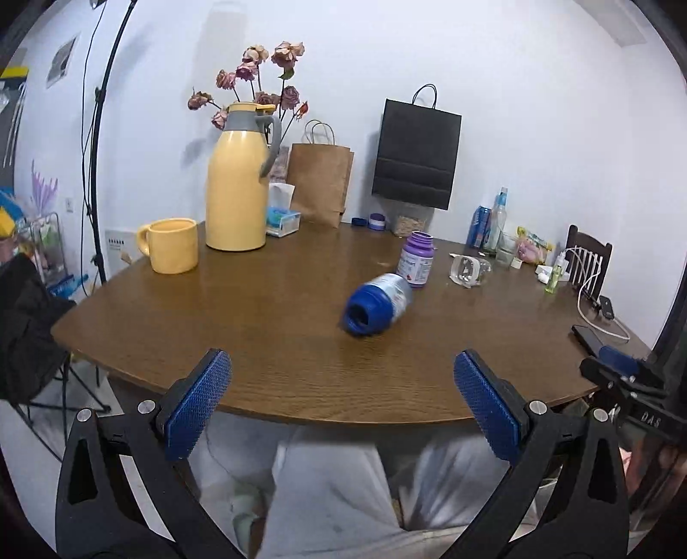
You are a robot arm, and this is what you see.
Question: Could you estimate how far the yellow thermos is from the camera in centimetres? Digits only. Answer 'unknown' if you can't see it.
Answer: 45.4

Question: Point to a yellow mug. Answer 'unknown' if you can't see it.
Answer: (172,245)

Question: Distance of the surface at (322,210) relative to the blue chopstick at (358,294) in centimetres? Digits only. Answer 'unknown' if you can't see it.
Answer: unknown

